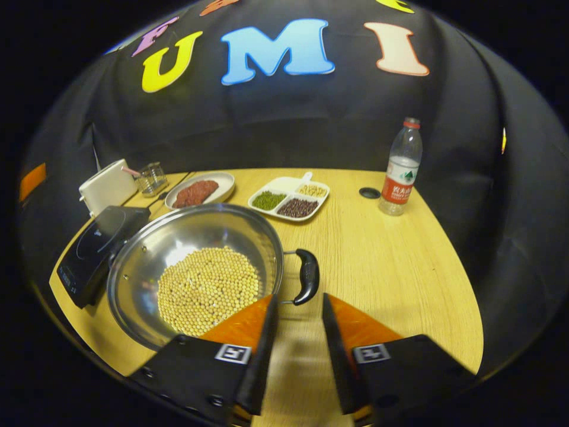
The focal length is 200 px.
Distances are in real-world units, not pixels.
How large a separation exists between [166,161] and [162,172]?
18.0 cm

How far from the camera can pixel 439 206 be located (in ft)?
1.747

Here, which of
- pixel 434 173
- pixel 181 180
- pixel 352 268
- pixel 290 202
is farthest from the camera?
pixel 181 180

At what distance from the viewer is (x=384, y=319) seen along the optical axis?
7.28 inches

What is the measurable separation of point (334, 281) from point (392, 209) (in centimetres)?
22.1

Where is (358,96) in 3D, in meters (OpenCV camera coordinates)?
(0.206, -0.392, 0.430)

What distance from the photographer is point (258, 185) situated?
0.536m

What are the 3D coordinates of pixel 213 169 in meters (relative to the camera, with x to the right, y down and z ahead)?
(-0.285, -0.195, 0.700)

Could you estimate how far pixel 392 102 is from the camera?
0.407 m

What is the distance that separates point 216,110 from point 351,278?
2.234 ft

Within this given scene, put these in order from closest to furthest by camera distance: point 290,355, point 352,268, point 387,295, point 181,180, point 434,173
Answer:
point 290,355, point 387,295, point 352,268, point 434,173, point 181,180

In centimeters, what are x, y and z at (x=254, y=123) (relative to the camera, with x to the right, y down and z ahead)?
(-10.3, -33.3, 55.7)

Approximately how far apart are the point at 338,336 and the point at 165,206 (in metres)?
0.559

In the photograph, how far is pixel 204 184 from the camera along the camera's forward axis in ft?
1.728

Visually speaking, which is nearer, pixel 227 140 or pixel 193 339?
pixel 193 339

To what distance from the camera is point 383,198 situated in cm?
36.4

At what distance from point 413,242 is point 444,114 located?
49.7 centimetres

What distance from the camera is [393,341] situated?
0.061 metres

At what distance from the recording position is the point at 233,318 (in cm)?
10.5

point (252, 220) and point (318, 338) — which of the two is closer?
point (318, 338)

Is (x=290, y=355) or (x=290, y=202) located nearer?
(x=290, y=355)

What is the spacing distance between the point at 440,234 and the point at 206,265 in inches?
17.56

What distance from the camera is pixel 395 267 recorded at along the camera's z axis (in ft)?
0.838
